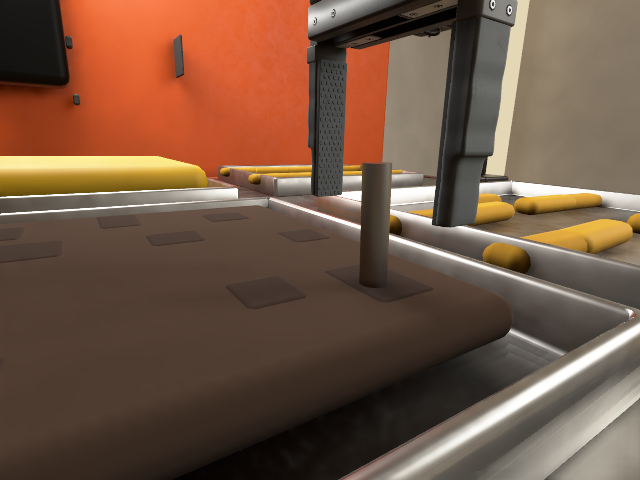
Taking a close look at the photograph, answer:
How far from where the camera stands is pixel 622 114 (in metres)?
2.748

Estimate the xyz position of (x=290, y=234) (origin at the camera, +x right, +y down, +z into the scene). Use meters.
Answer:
(-0.031, -0.006, 0.402)

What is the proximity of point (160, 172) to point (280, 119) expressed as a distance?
100.5 cm

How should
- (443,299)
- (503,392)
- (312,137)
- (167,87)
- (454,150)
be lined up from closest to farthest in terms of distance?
(503,392), (454,150), (443,299), (312,137), (167,87)

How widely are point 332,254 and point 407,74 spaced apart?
2.458 metres

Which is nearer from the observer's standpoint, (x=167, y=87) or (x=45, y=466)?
(x=45, y=466)

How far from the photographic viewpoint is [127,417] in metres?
0.138

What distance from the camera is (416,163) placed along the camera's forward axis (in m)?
2.696

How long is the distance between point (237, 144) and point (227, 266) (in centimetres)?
138.6

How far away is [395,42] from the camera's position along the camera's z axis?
2361 mm

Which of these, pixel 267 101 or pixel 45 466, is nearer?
pixel 45 466

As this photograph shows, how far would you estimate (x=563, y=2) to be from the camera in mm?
2980

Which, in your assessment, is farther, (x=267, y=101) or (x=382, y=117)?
(x=382, y=117)

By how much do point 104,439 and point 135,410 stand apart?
1.3 centimetres

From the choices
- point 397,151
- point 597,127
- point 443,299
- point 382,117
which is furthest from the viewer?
point 597,127

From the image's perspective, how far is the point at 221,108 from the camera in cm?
152.4

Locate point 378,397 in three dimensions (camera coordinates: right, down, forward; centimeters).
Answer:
(3.4, 9.3, 22.3)

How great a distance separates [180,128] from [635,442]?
1534 millimetres

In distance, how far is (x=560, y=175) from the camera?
10.320 ft

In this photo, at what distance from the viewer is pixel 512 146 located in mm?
3457

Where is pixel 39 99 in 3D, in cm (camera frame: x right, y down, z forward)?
(-89.6, -44.9, 121.2)

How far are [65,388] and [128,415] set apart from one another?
0.034m

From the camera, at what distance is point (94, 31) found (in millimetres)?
1249
